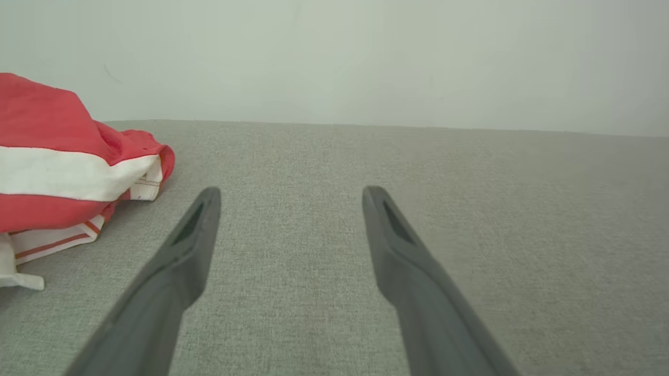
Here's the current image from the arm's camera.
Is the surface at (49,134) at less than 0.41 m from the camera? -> Yes
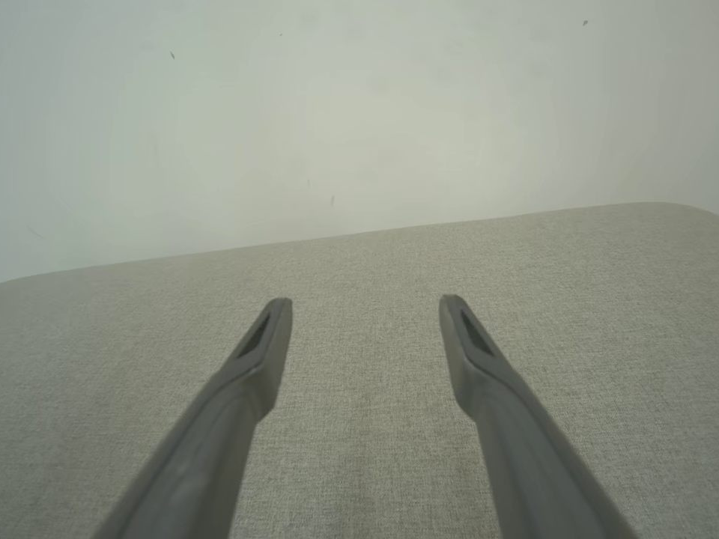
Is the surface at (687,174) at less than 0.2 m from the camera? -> No
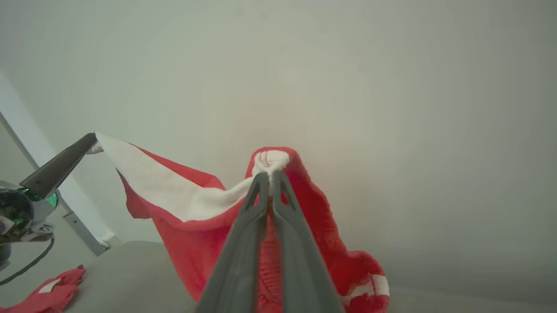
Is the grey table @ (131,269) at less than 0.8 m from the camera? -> Yes
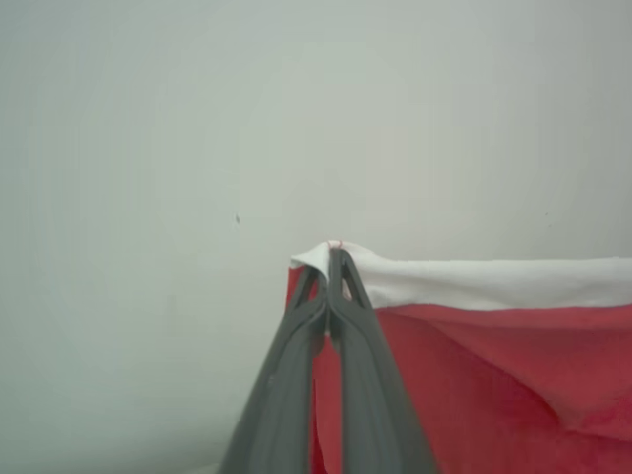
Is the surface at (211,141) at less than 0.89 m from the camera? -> Yes
